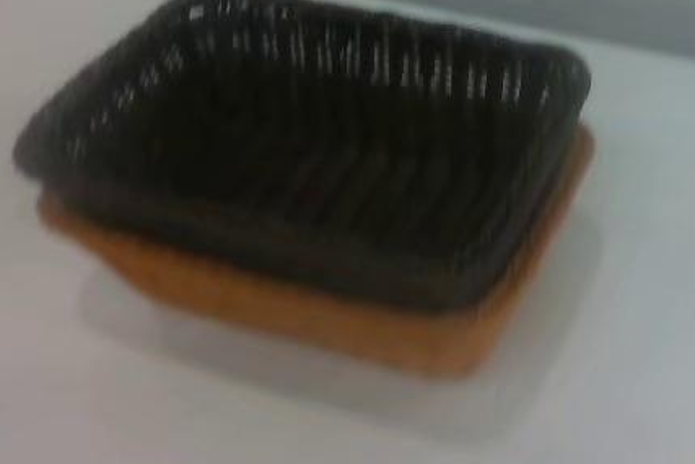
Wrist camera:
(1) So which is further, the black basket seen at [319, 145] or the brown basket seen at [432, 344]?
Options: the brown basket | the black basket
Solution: the black basket
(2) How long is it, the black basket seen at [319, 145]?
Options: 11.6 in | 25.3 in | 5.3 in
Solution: 11.6 in
